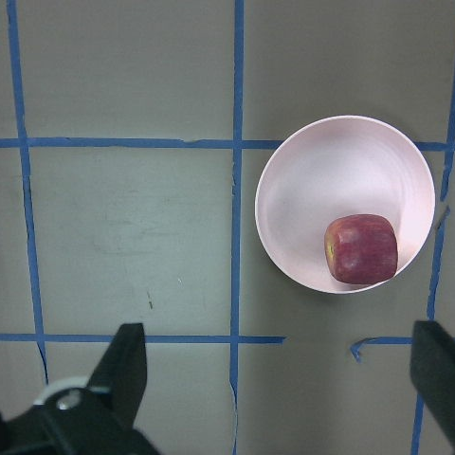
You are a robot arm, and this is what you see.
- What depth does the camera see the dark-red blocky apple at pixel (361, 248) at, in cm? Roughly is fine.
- 44 cm
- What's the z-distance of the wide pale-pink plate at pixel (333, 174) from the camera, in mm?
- 497 mm
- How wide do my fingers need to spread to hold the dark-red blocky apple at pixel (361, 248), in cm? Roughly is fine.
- 7 cm
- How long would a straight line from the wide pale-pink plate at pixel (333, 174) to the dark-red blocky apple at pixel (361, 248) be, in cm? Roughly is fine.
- 10 cm
